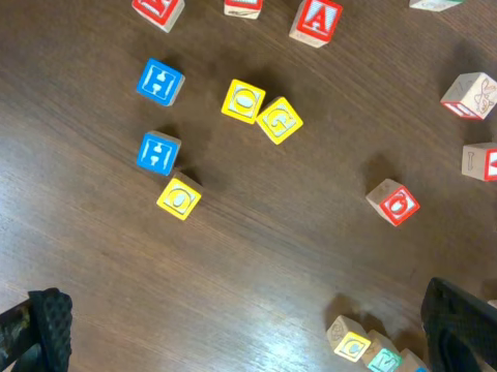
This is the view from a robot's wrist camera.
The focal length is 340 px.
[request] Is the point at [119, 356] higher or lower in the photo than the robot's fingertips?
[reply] In the photo, the point at [119, 356] appears lower than the robot's fingertips.
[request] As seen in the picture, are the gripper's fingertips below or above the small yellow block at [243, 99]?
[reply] The gripper's fingertips appear below the small yellow block at [243, 99] in the picture.
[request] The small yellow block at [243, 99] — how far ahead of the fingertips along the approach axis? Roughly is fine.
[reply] The small yellow block at [243, 99] is 22 centimetres ahead.
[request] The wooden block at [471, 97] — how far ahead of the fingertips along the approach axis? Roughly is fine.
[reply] The wooden block at [471, 97] is 23 centimetres ahead.
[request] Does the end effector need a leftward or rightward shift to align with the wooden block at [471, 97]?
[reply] Right!
